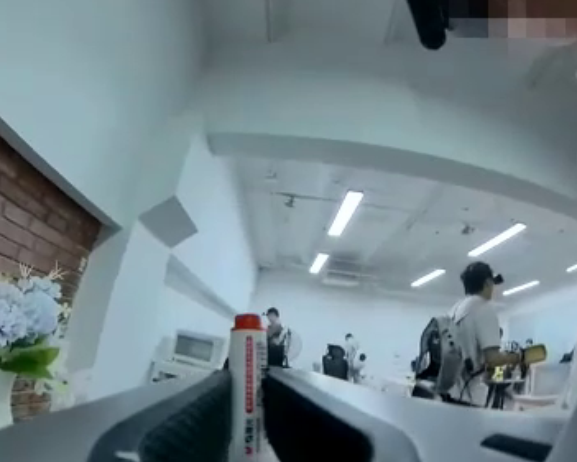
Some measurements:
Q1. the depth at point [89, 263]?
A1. 0.93 m.

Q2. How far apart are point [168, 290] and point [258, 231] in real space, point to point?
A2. 3.09 m.

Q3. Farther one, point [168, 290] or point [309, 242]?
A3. Point [309, 242].

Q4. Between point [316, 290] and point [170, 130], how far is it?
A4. 4.98 m.

